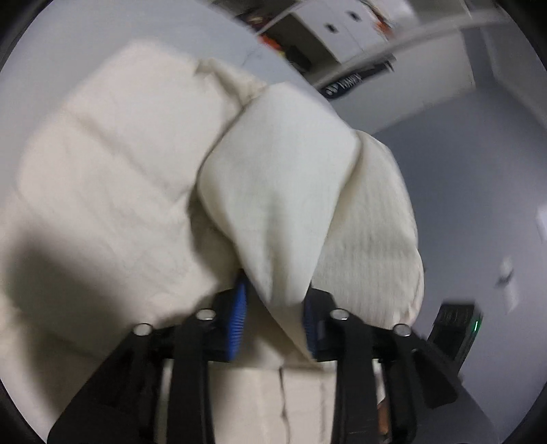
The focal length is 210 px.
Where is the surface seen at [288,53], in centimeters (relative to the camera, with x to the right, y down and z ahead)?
(11.0, -138.9, 128.8)

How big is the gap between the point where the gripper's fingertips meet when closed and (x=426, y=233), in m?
1.678

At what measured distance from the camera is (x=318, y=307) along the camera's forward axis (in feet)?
0.282

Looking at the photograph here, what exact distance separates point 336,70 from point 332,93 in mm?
564

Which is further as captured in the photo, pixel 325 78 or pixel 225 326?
pixel 325 78

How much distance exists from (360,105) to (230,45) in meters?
1.793

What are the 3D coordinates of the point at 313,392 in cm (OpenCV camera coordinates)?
(3.9, 17.1, 16.0)

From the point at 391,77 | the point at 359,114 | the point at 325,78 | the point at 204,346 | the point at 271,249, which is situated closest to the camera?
the point at 204,346

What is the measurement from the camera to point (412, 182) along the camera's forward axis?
155.5 centimetres

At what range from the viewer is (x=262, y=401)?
125 millimetres

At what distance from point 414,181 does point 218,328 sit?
198.5cm

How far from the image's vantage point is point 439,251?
119.6 cm

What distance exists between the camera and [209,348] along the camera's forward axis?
6.3 centimetres

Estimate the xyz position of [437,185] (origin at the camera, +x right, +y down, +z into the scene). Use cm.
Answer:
(138.0, -32.9, 136.6)

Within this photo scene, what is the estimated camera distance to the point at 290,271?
0.322ft

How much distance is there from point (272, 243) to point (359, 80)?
2.009 meters

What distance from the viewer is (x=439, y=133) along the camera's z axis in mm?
1457

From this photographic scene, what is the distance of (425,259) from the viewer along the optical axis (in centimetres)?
125.9

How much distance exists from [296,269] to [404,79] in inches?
89.34

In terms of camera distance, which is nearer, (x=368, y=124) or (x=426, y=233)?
(x=426, y=233)

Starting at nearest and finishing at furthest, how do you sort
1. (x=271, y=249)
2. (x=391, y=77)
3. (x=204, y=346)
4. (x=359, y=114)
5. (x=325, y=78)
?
1. (x=204, y=346)
2. (x=271, y=249)
3. (x=325, y=78)
4. (x=391, y=77)
5. (x=359, y=114)

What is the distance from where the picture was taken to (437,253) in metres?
1.201

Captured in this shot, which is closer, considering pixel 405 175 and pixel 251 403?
pixel 251 403

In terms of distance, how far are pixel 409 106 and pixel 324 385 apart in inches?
97.23

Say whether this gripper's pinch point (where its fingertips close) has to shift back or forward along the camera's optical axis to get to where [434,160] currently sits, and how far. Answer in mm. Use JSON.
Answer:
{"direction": "forward", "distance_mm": 1313}

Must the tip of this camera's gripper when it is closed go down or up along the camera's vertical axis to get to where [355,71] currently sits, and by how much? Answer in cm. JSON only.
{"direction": "up", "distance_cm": 136.0}

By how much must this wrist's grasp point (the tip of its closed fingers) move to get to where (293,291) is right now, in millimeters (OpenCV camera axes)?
(9, -3, -34)
